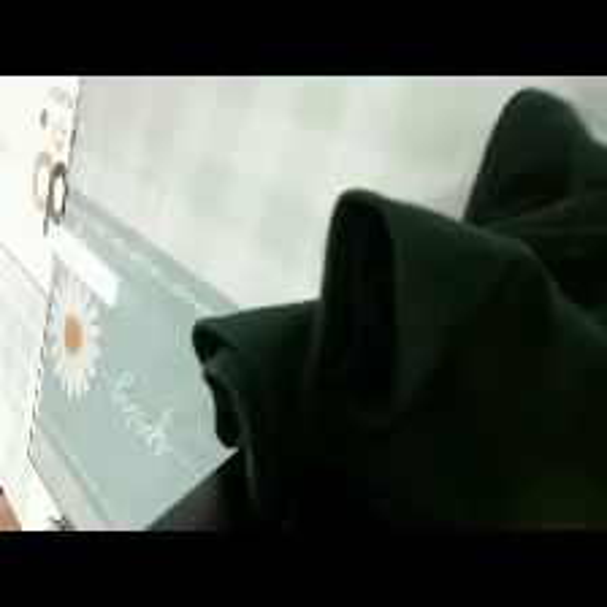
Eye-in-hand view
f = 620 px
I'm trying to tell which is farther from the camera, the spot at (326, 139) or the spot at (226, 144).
The spot at (226, 144)
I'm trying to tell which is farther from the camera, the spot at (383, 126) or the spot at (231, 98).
The spot at (231, 98)
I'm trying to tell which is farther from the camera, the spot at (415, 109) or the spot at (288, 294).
The spot at (288, 294)
